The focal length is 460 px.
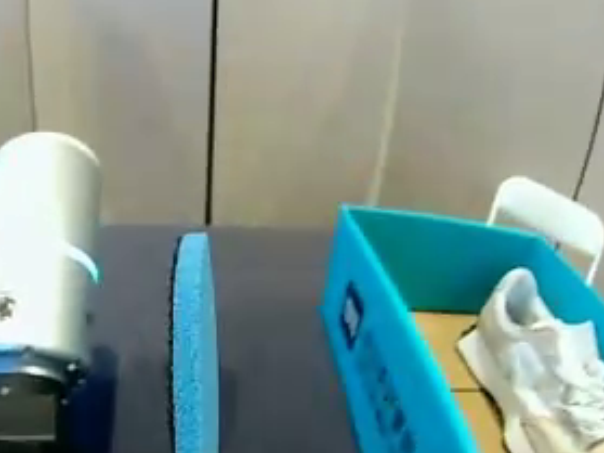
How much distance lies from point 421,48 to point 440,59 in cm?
7.7

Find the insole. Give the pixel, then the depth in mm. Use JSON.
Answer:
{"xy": [193, 384], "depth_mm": 93}

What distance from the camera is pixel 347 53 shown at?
4.851 feet

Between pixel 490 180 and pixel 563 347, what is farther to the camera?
pixel 490 180

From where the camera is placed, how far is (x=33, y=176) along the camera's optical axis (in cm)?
28.5

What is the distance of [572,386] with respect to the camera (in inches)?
14.64

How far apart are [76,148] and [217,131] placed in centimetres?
116.8

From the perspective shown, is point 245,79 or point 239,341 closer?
point 239,341

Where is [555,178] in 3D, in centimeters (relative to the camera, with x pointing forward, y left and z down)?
(161.8, -100.6, -25.2)

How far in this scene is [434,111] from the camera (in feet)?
5.257

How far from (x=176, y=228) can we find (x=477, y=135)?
1.285 m

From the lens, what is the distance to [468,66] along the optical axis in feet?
4.971

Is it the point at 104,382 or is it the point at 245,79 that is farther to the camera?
the point at 245,79

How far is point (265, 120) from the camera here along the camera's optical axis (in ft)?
4.921

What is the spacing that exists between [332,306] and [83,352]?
0.312 meters

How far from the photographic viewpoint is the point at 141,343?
0.465 meters

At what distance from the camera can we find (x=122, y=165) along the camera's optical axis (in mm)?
1548

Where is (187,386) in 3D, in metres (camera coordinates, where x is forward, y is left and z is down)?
(0.092, 0.025, 0.035)
